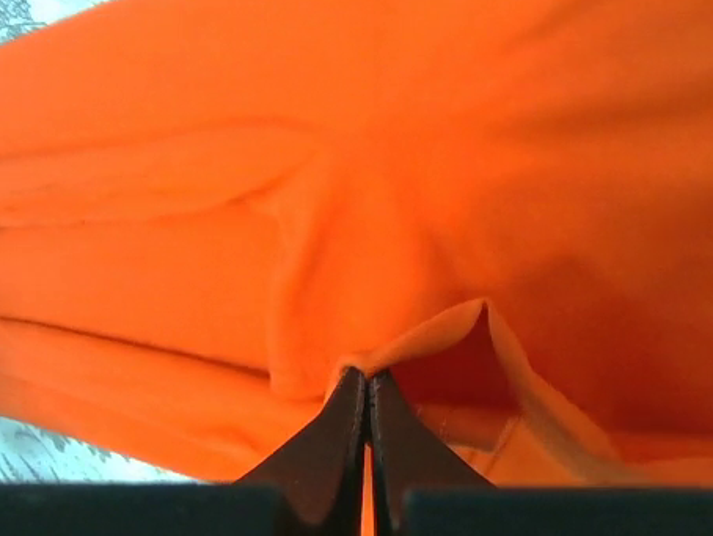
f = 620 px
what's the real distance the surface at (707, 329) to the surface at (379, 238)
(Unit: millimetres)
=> That's roughly 97 millimetres.
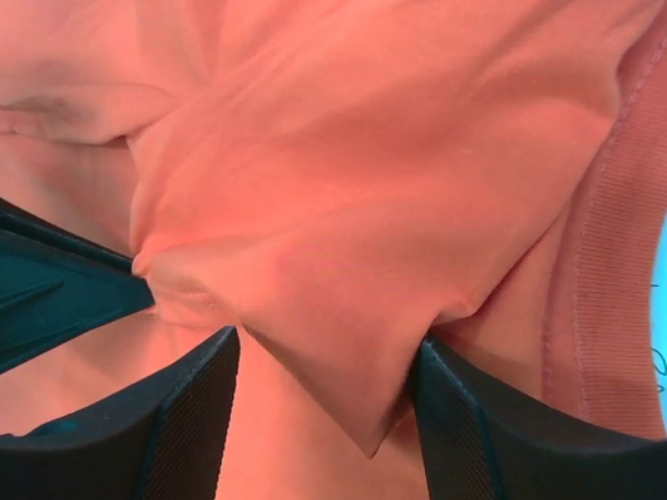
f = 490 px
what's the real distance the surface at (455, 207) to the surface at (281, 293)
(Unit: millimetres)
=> That's roughly 55 millimetres.
